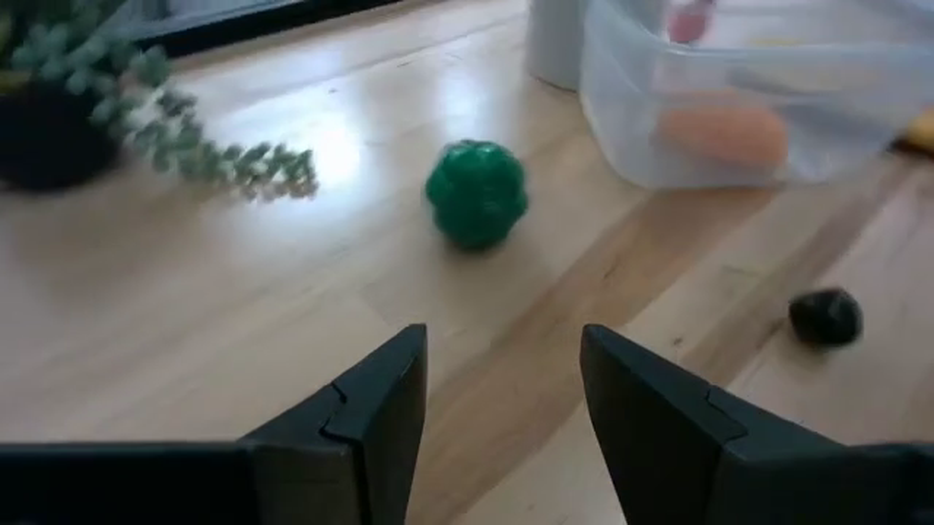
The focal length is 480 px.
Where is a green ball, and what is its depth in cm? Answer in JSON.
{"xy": [477, 190], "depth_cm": 20.4}
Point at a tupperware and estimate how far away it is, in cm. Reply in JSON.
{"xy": [745, 88], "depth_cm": 21.0}
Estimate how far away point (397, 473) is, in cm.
7.8
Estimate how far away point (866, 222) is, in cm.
25.5
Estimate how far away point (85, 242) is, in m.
0.230
